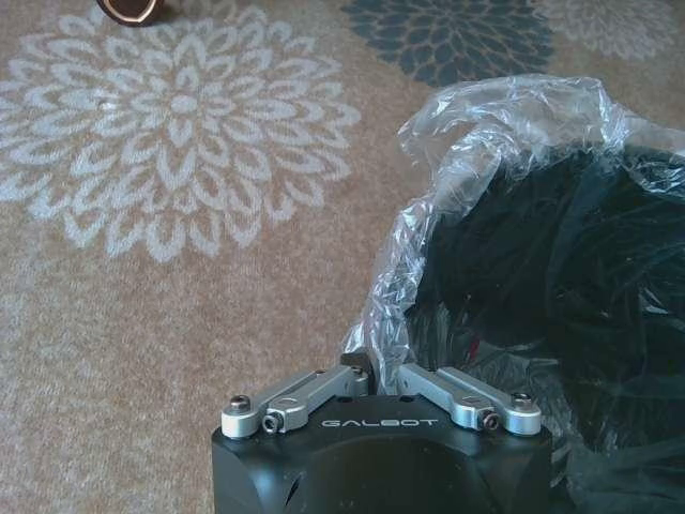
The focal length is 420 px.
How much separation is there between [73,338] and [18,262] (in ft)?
0.332

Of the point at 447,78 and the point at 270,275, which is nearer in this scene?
the point at 270,275

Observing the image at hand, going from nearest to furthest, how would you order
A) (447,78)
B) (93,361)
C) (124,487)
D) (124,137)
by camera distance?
(124,487), (93,361), (124,137), (447,78)

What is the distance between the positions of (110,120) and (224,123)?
0.133 metres

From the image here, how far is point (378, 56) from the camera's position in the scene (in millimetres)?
638

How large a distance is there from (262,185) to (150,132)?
0.154 meters

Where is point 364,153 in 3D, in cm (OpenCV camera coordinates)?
(2.6, -14.2, 55.0)

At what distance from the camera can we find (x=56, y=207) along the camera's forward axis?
447 mm

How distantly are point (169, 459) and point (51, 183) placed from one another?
322 millimetres

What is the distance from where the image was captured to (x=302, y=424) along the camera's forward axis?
13.4 centimetres

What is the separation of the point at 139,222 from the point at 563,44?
747 mm

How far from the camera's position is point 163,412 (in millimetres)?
379

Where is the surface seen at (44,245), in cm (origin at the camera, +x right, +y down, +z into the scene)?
(-30.6, -1.7, 42.6)

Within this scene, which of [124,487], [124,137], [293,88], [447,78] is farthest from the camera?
[447,78]

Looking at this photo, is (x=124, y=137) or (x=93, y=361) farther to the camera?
(x=124, y=137)

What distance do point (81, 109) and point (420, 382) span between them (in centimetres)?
54.2

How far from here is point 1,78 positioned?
0.505 m

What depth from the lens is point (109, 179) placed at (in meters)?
0.471

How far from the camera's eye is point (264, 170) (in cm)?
51.3

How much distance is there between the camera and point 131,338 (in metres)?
0.402

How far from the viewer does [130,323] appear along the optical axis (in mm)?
408

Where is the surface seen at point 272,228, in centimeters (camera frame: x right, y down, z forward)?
(-8.2, -3.9, 48.0)
